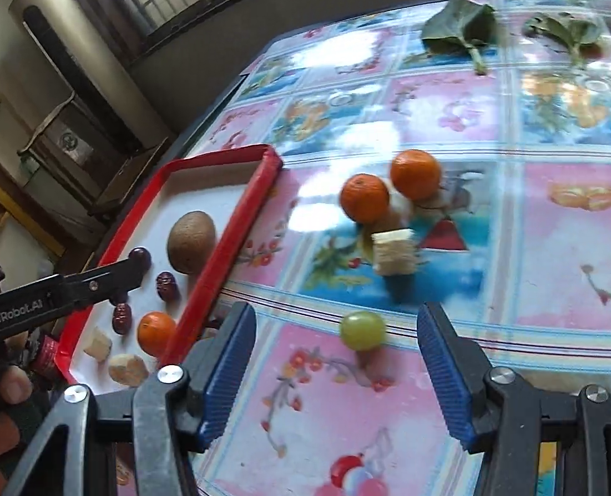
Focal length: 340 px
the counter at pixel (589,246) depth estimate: 0.15 metres
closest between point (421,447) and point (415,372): point (421,447)
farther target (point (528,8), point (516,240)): point (528,8)
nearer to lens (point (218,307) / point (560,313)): point (560,313)
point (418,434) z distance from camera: 0.15 metres
